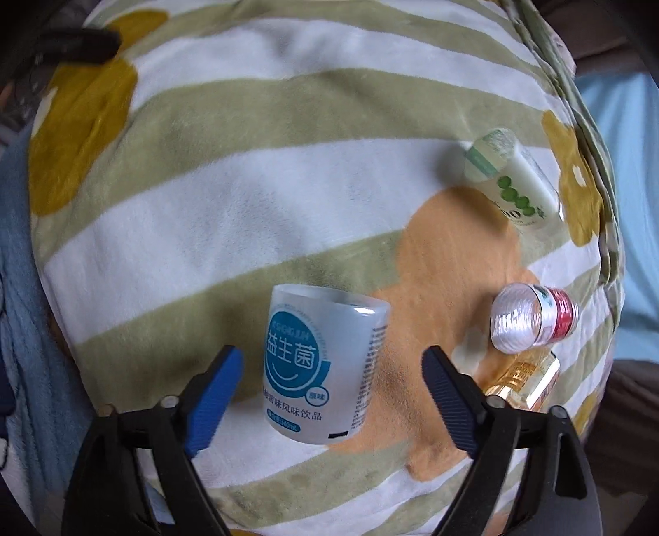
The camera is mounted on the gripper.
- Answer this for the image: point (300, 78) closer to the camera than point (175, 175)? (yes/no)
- no
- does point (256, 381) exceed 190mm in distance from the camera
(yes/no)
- no
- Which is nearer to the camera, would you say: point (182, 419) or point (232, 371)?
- point (182, 419)
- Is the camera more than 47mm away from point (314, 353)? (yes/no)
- yes
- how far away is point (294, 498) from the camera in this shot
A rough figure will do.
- 152mm
